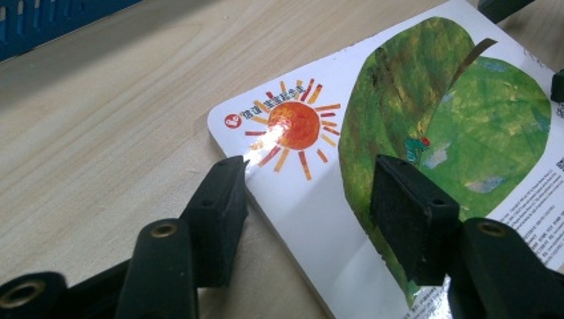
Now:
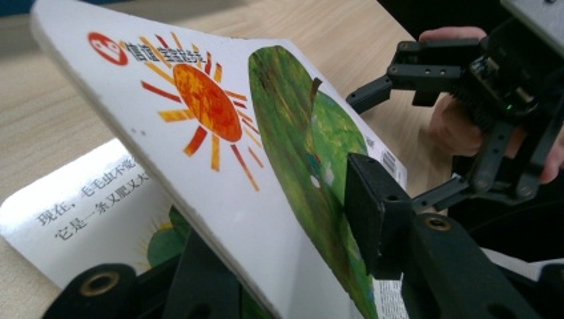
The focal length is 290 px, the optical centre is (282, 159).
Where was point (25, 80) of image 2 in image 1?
[133, 65]
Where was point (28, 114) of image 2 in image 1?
[137, 94]
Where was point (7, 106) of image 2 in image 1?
[122, 90]
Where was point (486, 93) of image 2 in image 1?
out of view
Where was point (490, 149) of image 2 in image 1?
out of view
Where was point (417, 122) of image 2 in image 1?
out of view
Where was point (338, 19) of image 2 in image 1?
out of view
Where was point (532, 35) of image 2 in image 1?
out of view
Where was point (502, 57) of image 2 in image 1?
out of view
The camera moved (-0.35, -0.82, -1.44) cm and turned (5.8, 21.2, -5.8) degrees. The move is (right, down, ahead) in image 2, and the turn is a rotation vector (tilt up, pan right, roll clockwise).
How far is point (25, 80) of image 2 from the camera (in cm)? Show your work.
Match in image 1: (133, 65)
Lens distortion: small
Without the rotation = (133, 65) rotated by (-5.8, -21.2, 5.8) degrees = (-20, 48)
Disparity in x = -20 - 25 = -45 px
Pixels from centre = -20 - 282 = -302 px
Depth = (focal length × move right - pixels from centre × move ahead) / disparity = (290 × (-0.35) - (-302) × (-1.44)) / (-45) = (-101.5 - 434.88) / (-45) = -536.38 / (-45) = 11.9 cm
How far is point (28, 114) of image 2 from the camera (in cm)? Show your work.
Match in image 1: (137, 94)
Lens distortion: small
Without the rotation = (137, 94) rotated by (-5.8, -21.2, 5.8) degrees = (-21, 84)
Disparity in x = -21 - 28 = -49 px
Pixels from centre = -21 - 282 = -303 px
Depth = (focal length × move right - pixels from centre × move ahead) / disparity = (290 × (-0.35) - (-303) × (-1.44)) / (-49) = (-101.5 - 436.32) / (-49) = -537.82 / (-49) = 11.0 cm
